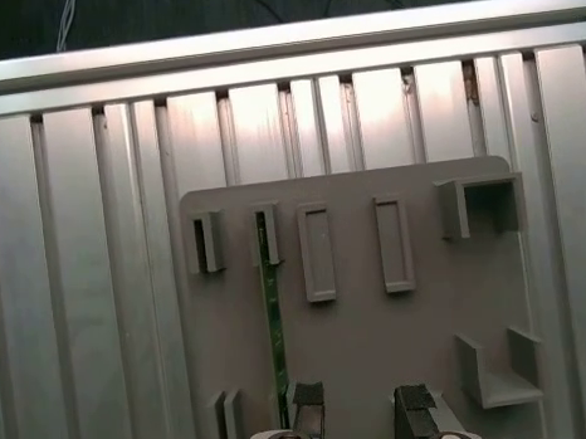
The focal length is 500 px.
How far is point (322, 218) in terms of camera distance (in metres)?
0.299

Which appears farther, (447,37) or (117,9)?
(117,9)

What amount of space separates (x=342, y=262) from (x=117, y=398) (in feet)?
0.541

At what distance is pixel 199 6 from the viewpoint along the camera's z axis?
118.6cm

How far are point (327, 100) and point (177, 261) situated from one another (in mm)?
139

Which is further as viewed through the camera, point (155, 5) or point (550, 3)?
point (155, 5)

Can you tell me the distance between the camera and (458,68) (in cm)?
31.1

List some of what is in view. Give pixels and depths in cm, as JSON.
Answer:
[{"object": "ribbed aluminium table", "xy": [54, 284], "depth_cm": 32.5}, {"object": "grey fixture plate", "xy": [356, 321], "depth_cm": 30.5}, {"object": "open box-shaped holder", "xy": [482, 209], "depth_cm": 30.2}]

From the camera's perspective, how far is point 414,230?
0.304 metres

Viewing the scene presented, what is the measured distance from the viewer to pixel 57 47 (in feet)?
3.980

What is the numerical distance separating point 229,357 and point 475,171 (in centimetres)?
19.2

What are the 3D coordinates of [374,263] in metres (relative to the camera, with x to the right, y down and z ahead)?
(0.050, 0.027, 0.305)

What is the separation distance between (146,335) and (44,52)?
112.8 centimetres

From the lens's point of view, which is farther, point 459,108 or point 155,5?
point 155,5

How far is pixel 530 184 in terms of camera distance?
0.308m

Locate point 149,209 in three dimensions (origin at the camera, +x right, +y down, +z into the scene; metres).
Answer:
(-0.091, -0.006, 0.323)

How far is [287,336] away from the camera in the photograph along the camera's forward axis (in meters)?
0.309

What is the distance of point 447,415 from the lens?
0.430ft
